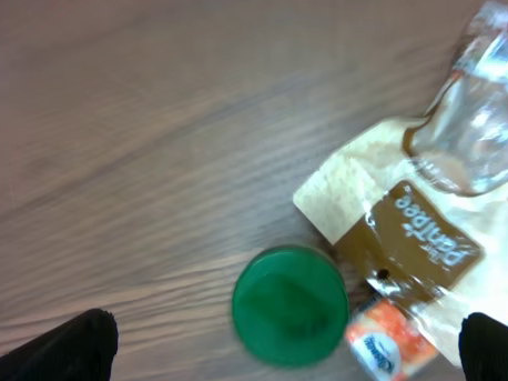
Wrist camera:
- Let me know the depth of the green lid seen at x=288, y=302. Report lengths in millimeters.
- 197 mm.
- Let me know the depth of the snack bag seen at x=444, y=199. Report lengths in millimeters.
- 228 mm.
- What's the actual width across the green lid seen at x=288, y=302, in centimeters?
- 6.3 cm.
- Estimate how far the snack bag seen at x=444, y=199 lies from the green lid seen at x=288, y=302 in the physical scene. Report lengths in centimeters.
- 11.8 cm.
